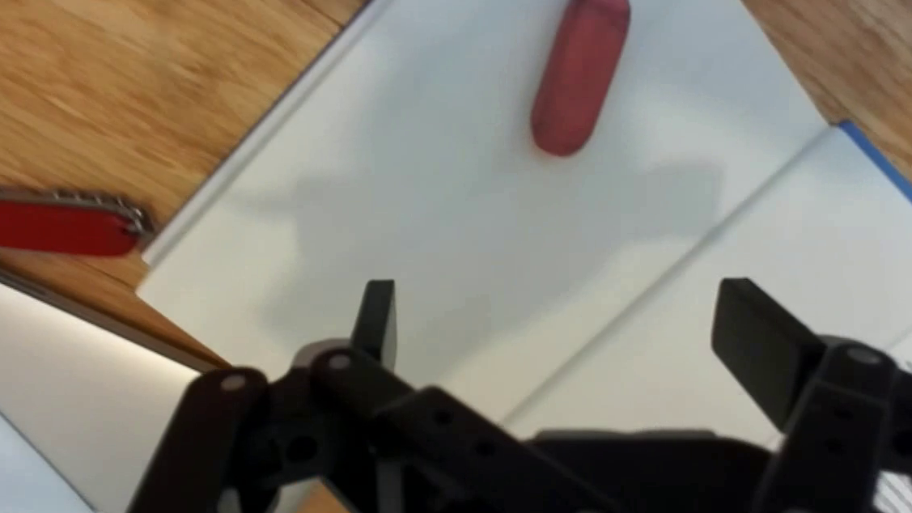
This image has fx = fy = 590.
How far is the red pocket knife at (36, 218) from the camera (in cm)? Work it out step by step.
Real span ≈ 2.4 cm
Endpoints: (34, 250), (39, 190)
Apparent span = sqrt((39 - 34)^2 + (250 - 190)^2) = 60 px
Depth = focal length * real span / apparent span = 590 * 2.4 / 60 = 23.6 cm
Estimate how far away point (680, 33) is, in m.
0.224
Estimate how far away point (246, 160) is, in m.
0.235
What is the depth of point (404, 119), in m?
0.227
